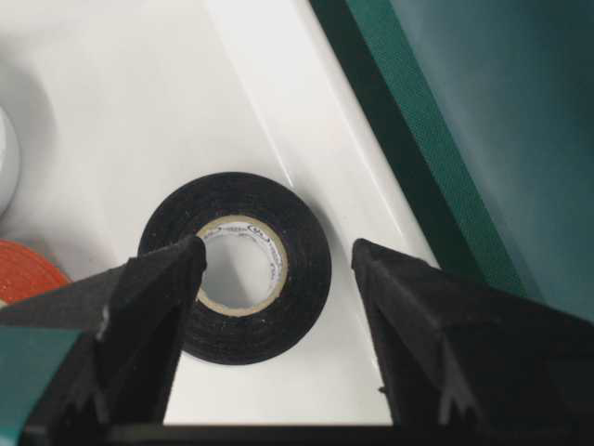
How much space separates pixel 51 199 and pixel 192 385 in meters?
0.09

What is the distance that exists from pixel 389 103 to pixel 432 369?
0.604ft

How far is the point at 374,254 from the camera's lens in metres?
0.14

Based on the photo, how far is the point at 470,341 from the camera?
3.35 inches

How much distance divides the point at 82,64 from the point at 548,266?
0.21 m

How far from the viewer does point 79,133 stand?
238 millimetres

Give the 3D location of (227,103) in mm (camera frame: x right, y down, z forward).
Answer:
(-27, -53, 251)

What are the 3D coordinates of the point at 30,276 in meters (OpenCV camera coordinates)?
(-0.088, 0.015, 0.202)

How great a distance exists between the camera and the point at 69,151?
9.29 inches

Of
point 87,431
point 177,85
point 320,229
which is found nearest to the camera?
point 87,431

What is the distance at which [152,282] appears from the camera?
11.1 centimetres

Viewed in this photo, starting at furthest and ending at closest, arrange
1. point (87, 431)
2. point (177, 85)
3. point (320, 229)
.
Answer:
point (177, 85)
point (320, 229)
point (87, 431)

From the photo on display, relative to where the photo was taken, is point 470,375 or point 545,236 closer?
point 470,375

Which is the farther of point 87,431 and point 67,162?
point 67,162

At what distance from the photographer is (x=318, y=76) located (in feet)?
0.74

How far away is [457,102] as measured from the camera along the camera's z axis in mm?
266

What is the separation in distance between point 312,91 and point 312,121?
0.45 inches

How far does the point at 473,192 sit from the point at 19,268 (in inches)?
7.19

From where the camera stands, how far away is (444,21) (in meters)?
0.27

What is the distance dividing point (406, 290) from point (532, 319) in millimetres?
25

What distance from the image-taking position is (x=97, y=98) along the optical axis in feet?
0.80

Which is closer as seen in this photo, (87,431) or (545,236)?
(87,431)

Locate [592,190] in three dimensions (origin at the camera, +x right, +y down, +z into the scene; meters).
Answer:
(0.125, -0.017, 0.251)
